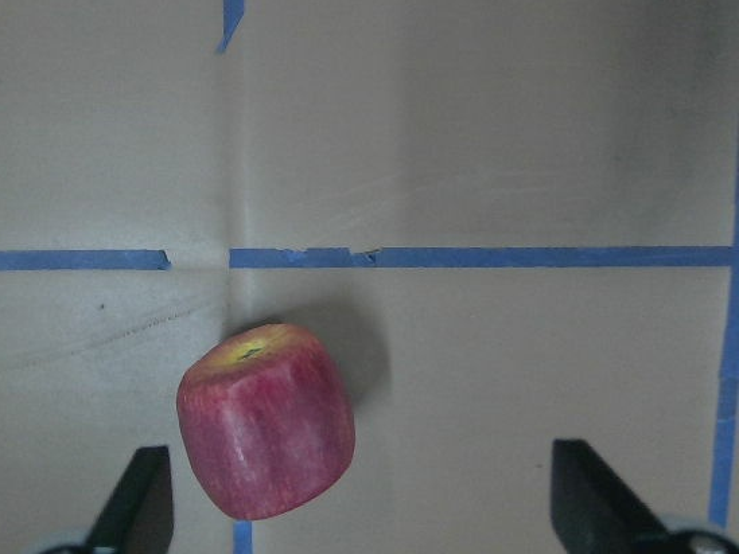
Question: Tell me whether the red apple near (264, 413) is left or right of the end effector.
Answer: Left

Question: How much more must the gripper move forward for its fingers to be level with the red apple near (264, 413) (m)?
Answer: 0.092m

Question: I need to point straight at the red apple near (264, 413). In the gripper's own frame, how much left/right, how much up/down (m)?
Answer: Left by 0.031m; down by 0.027m

